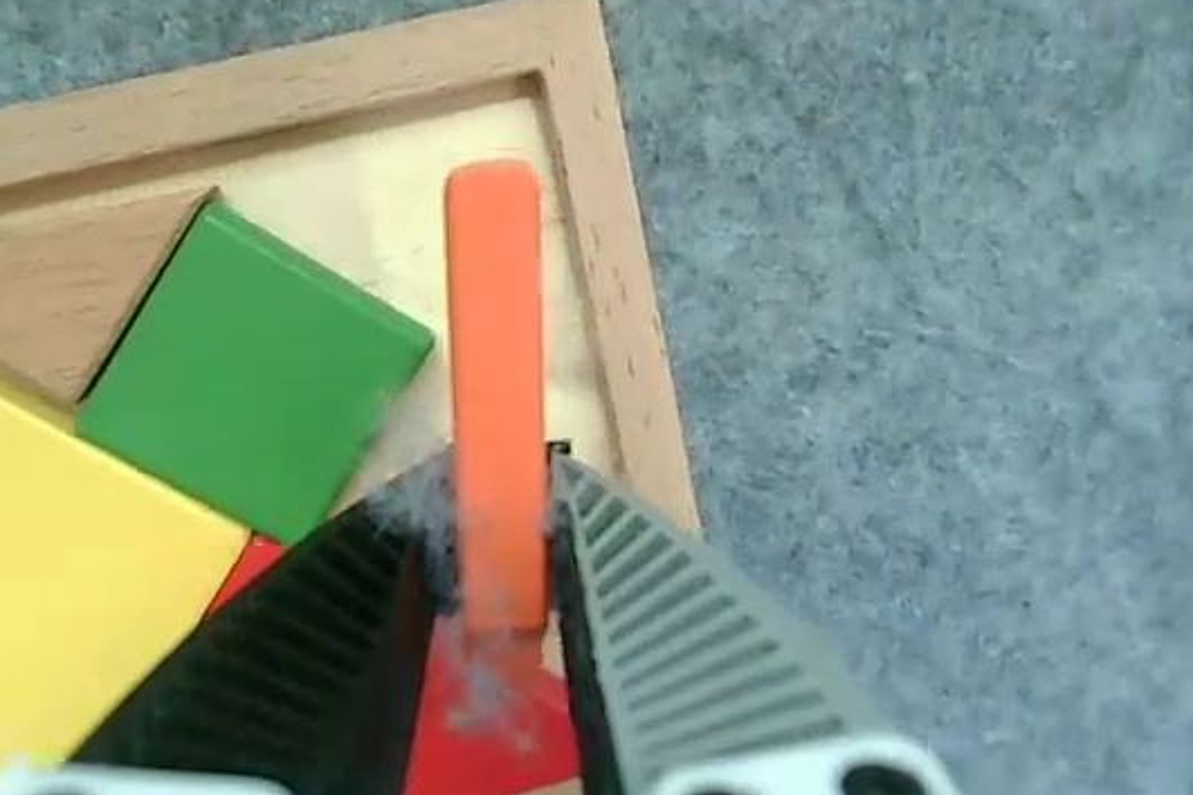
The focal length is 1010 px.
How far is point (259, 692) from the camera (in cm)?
8.8
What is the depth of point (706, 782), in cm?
7.4
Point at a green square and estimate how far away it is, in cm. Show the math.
Pixel: (250, 380)
Endpoints: (139, 312), (362, 447)
Span in pixels = √((362 - 139)² + (447 - 312)²) = 261 px
Actual span ≈ 3.4 cm
Distance from the camera = focal length × actual span / span in pixels = 1010 × 3.4 / 261 = 13.2 cm
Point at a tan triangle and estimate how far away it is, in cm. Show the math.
Pixel: (41, 290)
Endpoints: (19, 216), (51, 395)
Span in pixels = √((51 - 19)² + (395 - 216)²) = 182 px
Actual span ≈ 2.4 cm
Distance from the camera = focal length × actual span / span in pixels = 1010 × 2.4 / 182 = 13.3 cm
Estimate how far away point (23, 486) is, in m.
0.136
